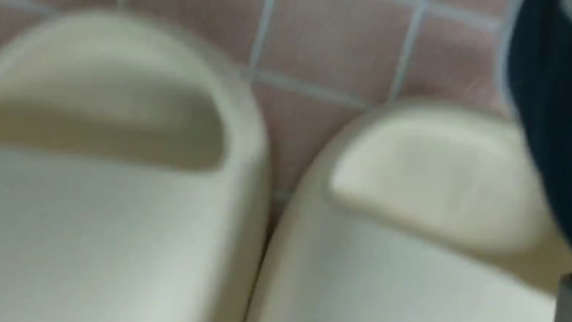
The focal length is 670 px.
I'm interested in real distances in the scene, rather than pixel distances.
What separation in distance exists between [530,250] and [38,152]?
0.479 ft

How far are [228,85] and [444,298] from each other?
90 mm

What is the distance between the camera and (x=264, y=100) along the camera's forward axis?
230 mm

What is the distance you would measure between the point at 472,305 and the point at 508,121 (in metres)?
0.060

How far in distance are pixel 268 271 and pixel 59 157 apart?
67 mm

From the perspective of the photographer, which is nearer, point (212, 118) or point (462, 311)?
point (462, 311)

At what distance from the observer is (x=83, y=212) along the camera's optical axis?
0.598 feet

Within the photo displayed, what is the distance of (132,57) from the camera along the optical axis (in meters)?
0.209

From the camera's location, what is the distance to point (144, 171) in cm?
19.0

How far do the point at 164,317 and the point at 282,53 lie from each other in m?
0.098

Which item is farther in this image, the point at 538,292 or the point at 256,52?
the point at 256,52

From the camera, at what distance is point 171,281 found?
177mm

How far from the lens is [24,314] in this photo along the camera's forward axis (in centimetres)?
17.5

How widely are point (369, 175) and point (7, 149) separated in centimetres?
10.3

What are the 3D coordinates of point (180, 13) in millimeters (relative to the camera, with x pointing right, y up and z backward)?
(-36, 50, -231)

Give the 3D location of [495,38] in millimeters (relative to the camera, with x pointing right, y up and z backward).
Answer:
(69, 40, -219)

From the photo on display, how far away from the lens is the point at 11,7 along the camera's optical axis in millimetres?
238

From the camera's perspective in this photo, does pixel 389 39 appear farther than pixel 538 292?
Yes

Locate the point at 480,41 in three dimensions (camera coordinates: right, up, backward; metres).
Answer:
(0.064, 0.039, -0.220)

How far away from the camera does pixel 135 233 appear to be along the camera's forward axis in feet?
0.590

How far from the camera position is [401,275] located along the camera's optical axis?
0.177 meters
